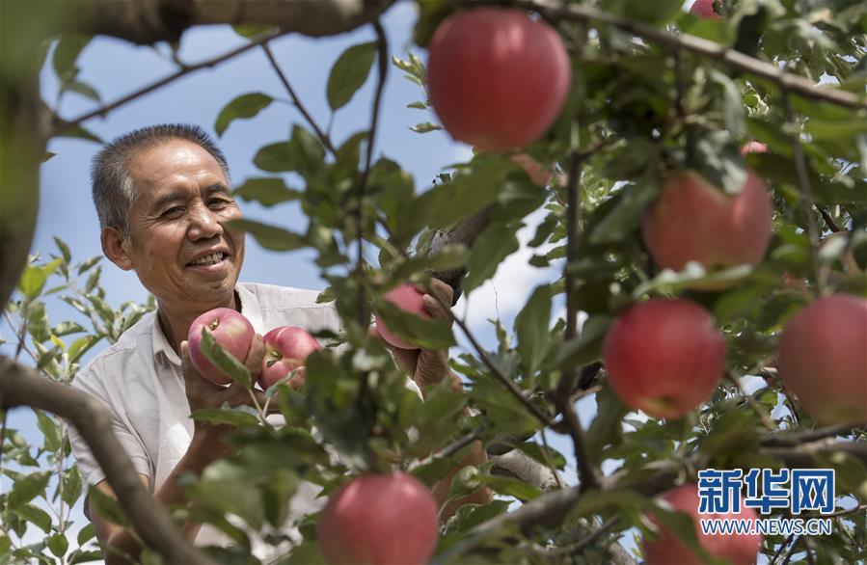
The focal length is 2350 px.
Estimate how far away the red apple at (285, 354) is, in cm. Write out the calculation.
Opposite edges: (292, 326), (292, 387)
True size ~ 6.5 cm
Size in pixels = 387 - 326 = 61 px
Distance = focal length * true size / size in pixels = 2350 * 6.5 / 61 = 250.4 cm
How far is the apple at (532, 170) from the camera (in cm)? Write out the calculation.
Opposite edges: (513, 157), (550, 180)
True size ~ 3.5 cm
Size in pixels = sqrt((550 - 513)**2 + (180 - 157)**2) = 44 px
Distance = focal length * true size / size in pixels = 2350 * 3.5 / 44 = 186.9 cm
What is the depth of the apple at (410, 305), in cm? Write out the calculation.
Opposite edges: (414, 285), (392, 346)
True size ~ 6.1 cm
Size in pixels = sqrt((414 - 392)**2 + (346 - 285)**2) = 65 px
Distance = focal length * true size / size in pixels = 2350 * 6.1 / 65 = 220.5 cm
